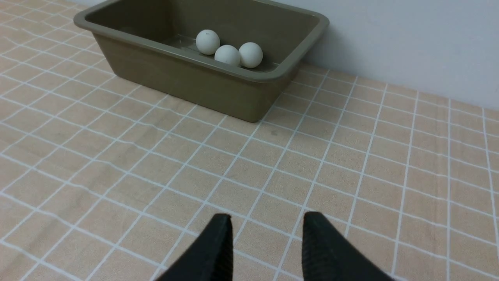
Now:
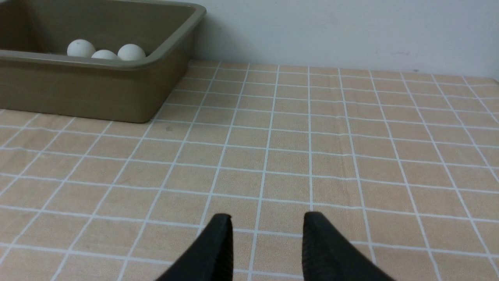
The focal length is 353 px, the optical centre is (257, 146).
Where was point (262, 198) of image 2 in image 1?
[350, 223]
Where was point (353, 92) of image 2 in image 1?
[460, 130]
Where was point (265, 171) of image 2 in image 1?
[356, 197]
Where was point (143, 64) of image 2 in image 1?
[268, 78]
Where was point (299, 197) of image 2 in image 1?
[386, 232]
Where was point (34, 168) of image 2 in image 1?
[162, 146]
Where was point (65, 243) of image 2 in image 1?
[182, 221]
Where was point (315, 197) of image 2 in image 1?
[402, 236]
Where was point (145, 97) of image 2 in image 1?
[260, 102]
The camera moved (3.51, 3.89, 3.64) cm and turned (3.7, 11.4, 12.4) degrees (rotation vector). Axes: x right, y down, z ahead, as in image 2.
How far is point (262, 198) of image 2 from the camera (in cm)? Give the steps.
Same point in image 1: (350, 223)
Lens distortion: small
Without the rotation = (350, 223) rotated by (-3.7, -11.4, -12.4) degrees = (295, 230)
Parallax in x = 295 - 262 = 33 px
Pixels from centre = 295 - 257 = 38 px
Depth = (focal length * move right - pixels from centre * move ahead) / parallax = (353 * 3.51 - 38 * 3.64) / 33 = (1239.03 - 138.32) / 33 = 1100.71 / 33 = 33.4 cm
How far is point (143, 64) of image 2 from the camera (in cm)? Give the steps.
Same point in image 1: (268, 78)
Lens distortion: small
Without the rotation = (268, 78) rotated by (-3.7, -11.4, -12.4) degrees = (185, 107)
Parallax in y = 107 - 64 = 43 px
Pixels from centre = 107 - 146 = -39 px
Depth = (focal length * move down - pixels from centre * move ahead) / parallax = (353 * 3.89 - (-39) * 3.64) / 43 = (1373.17 - (-141.96)) / 43 = 1515.13 / 43 = 35.2 cm
